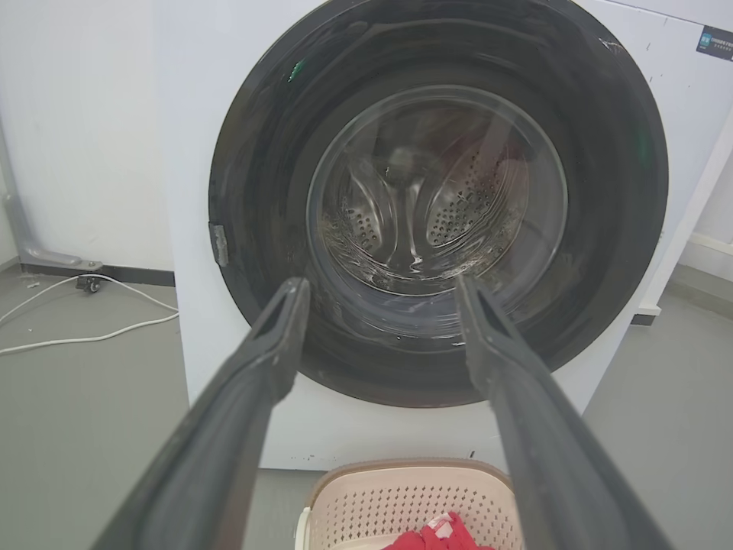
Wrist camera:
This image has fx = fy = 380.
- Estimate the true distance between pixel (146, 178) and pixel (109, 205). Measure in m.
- 0.143 meters.
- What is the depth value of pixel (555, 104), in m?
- 0.351 meters.
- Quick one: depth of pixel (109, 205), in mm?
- 1040 millimeters.
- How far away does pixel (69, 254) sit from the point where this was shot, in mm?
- 1110 millimeters.
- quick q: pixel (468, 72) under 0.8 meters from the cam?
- Yes.
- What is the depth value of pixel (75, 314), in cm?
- 100.9 centimeters.
